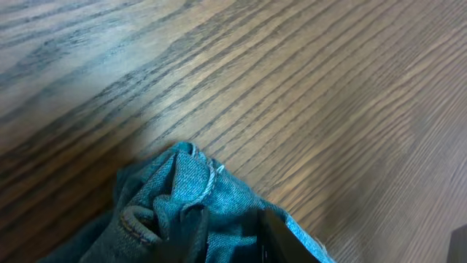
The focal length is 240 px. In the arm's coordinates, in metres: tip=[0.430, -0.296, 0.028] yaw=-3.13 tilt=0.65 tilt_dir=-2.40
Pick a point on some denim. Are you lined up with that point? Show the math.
Denim: at (185, 204)
Where the gripper would land if lowered vertically: (223, 209)
Offset right in the image ≈ -0.015 m
Offset up in the image ≈ 0.004 m
Image right, in the arm's axes = (cos(yaw), sin(yaw)) = (cos(-3.13), sin(-3.13)) = (-1.000, -0.012)
Image up, in the arm's axes = (-sin(yaw), cos(yaw)) = (0.012, -1.000)
Move = offset right * image right + offset up * image up = -0.015 * (-1.000, -0.012) + 0.004 * (0.012, -1.000) = (0.015, -0.004) m
New position = tip + move = (0.430, -0.296) + (0.015, -0.004) = (0.445, -0.300) m
Length of the move = sqrt(0.015^2 + (-0.004)^2) = 0.016 m
Lined up (within 0.02 m)? 0.016 < 0.02, so yes
